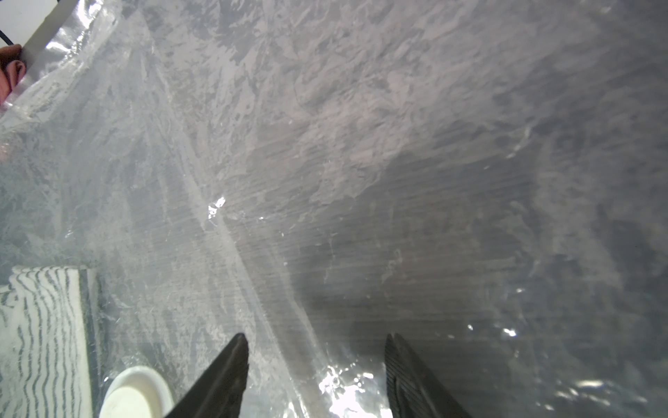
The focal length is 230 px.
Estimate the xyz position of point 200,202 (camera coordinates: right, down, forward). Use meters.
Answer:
(-0.080, -0.005, 0.152)

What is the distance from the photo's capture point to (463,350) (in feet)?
0.277

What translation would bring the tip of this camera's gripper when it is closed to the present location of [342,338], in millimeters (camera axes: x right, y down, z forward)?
(8, 2, 9)

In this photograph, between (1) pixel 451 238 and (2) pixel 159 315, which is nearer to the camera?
(1) pixel 451 238

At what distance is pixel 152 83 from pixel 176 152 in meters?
0.069

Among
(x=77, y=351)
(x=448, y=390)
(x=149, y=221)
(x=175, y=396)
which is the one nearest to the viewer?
(x=448, y=390)

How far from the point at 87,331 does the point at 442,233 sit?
0.280 metres

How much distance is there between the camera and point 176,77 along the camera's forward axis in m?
0.175

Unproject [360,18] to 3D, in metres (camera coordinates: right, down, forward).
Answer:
(0.018, -0.087, 0.113)

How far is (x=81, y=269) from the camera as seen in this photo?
8.28 inches

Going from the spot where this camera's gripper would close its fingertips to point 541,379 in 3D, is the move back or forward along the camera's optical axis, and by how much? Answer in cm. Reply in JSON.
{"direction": "back", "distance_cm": 2.0}

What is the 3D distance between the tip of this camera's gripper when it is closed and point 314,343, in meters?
0.017

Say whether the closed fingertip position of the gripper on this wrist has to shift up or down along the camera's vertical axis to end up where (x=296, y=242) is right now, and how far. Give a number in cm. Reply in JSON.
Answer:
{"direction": "up", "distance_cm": 3.6}

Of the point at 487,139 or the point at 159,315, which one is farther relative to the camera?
the point at 159,315

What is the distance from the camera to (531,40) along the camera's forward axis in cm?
8.4

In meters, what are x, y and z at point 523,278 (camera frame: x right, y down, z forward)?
(0.068, 0.022, 0.079)

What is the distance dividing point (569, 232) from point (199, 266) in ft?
0.575

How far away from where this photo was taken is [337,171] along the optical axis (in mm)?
112

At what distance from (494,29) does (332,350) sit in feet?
0.456

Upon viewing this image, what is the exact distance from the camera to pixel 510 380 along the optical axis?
0.078 m

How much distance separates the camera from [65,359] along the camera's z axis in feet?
0.673

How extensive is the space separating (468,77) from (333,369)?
0.127 m

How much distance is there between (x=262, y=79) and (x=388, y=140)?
8.5 cm

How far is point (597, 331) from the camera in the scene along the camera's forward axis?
71mm

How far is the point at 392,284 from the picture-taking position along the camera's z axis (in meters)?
0.097

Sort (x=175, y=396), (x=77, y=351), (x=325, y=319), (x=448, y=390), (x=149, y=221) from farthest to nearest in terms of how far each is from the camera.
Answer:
(x=77, y=351) > (x=149, y=221) > (x=175, y=396) > (x=325, y=319) > (x=448, y=390)

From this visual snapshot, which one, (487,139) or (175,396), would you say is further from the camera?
(175,396)
